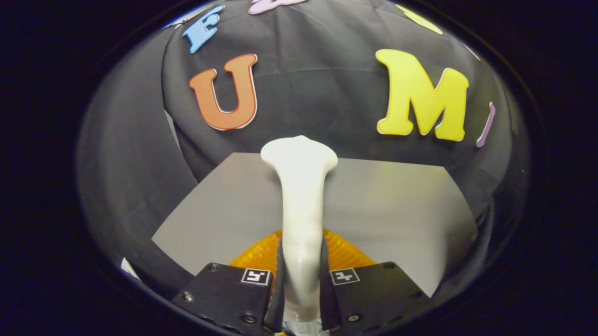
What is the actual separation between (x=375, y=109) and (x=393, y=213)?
33.0 cm

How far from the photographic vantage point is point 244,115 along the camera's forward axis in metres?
0.415

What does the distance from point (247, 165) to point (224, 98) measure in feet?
0.986

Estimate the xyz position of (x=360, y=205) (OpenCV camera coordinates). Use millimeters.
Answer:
(72, 50, 162)

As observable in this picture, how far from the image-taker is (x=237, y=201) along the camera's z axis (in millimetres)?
188

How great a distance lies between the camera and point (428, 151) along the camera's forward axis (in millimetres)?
381

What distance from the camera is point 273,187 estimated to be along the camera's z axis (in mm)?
208

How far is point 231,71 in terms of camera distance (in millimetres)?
325

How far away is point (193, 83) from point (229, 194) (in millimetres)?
505

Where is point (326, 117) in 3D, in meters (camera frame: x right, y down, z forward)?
(0.073, -0.155, 0.383)

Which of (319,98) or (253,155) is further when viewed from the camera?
(319,98)

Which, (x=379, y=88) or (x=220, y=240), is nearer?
(x=220, y=240)

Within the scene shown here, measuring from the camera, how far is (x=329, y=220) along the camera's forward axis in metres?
0.151

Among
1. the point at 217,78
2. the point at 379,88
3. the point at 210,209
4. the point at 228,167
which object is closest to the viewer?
the point at 210,209

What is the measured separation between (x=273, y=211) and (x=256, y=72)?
406 mm

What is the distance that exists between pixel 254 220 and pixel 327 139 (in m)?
0.338

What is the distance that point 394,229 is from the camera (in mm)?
124

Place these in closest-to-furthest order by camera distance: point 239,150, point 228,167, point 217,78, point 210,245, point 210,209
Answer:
point 210,245
point 210,209
point 228,167
point 217,78
point 239,150

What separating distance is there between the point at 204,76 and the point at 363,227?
0.607 metres

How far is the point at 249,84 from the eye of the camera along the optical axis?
1.147ft

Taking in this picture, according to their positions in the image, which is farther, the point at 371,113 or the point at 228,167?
the point at 371,113

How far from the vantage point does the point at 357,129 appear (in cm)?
39.1

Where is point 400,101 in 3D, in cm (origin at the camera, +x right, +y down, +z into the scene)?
(28.2, -21.5, 31.4)
